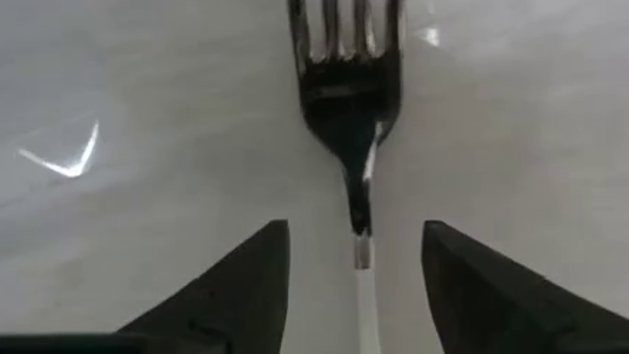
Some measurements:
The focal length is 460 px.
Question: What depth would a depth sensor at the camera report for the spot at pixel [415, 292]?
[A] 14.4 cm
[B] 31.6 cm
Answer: A

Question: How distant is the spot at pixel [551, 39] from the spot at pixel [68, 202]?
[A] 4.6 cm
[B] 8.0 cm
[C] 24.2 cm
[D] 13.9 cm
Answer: D

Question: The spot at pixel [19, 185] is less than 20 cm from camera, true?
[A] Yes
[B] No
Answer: A

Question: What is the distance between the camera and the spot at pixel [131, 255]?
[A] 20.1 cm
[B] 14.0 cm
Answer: B

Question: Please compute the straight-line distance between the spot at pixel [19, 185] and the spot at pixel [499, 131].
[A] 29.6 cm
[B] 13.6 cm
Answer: B

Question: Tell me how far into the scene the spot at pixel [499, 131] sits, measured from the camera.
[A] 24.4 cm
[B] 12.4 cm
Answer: B

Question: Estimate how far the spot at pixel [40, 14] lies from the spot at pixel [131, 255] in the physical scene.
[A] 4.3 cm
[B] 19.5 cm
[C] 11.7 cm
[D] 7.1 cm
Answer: D

